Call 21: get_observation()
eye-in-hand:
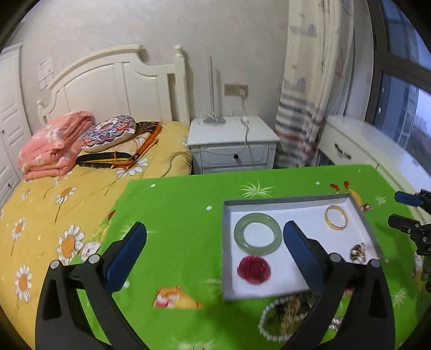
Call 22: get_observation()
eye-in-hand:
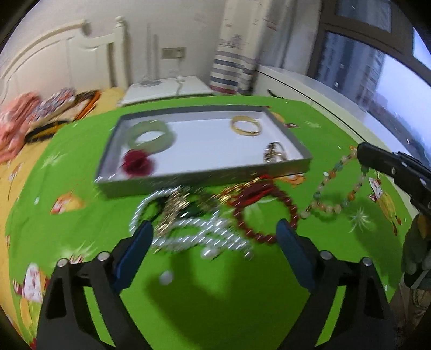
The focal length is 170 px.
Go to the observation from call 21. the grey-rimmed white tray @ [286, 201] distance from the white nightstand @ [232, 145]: 0.65 m.
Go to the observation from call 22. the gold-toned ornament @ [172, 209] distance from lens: 0.17 m.
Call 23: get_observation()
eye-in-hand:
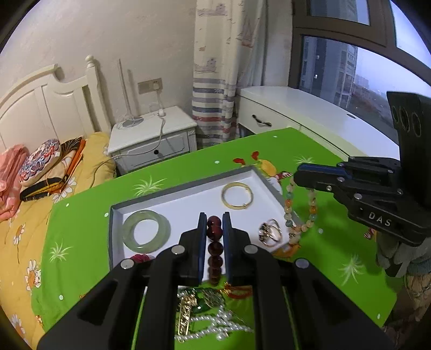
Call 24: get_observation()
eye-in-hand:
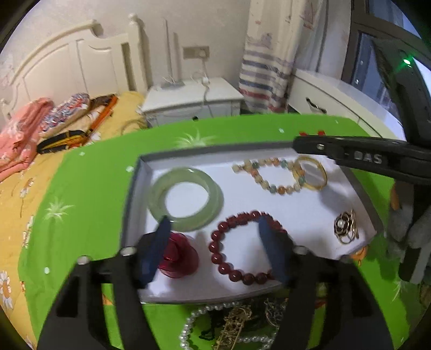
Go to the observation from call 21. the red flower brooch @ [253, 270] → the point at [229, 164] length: 0.80 m.
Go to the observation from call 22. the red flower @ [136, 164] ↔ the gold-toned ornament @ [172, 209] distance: 0.08 m.
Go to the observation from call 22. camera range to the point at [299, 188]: 0.22 m.
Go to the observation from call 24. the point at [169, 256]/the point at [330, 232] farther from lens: The point at [330, 232].
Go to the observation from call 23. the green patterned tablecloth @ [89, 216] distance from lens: 0.27 m.
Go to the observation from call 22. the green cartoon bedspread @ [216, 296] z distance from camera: 0.12 m.
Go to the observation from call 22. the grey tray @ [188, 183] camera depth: 0.19 m.
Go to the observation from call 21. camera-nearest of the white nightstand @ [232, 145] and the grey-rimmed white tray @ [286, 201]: The grey-rimmed white tray.
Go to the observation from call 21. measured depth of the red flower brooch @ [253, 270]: 0.20 m.
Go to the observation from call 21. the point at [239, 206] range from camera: 0.30 m.
